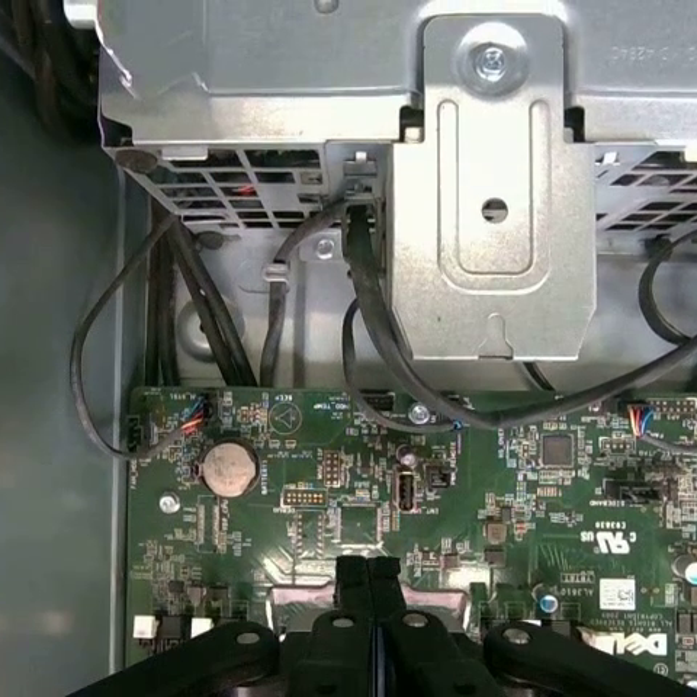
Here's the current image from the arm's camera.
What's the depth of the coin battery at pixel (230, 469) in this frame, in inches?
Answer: 8.4 inches or so.
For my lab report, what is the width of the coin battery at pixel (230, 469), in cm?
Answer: Close to 2.3 centimeters.
